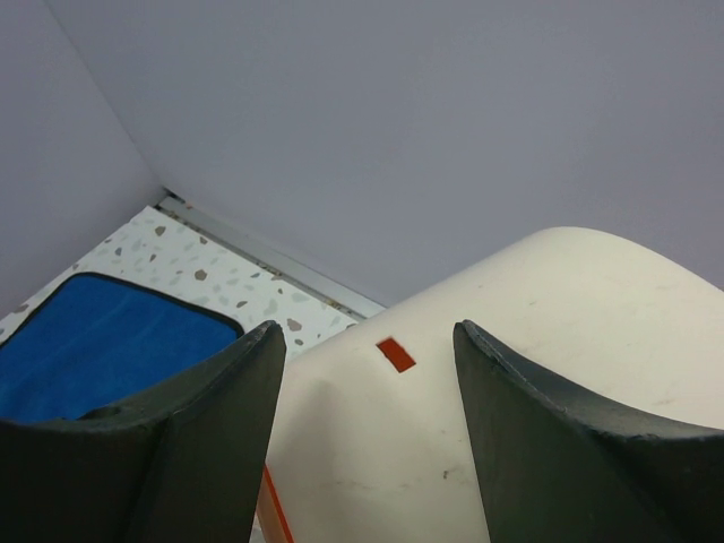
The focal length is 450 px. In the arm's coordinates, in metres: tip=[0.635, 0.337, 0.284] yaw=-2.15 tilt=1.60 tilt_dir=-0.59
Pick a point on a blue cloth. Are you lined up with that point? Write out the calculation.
Blue cloth: pixel (106, 338)
Where the gripper would land, going straight down: (369, 340)
Gap right in the picture ≈ -0.328 m
Gap up in the picture ≈ 0.189 m
Picture right, in the arm's axes = (cos(yaw), sin(yaw)) = (cos(-2.15), sin(-2.15)) = (-0.547, -0.837)
Picture up, in the arm's axes = (-sin(yaw), cos(yaw)) = (0.837, -0.547)
Move = gap right · picture right + gap up · picture up = -0.328 · (-0.547, -0.837) + 0.189 · (0.837, -0.547) = (0.338, 0.171) m
Goal = tip + move = (0.635, 0.337) + (0.338, 0.171) = (0.973, 0.508) m
Length of the move = √(0.338² + 0.171²) = 0.379 m
Lined up (within 0.02 m)? 0.379 ≥ 0.02, so no
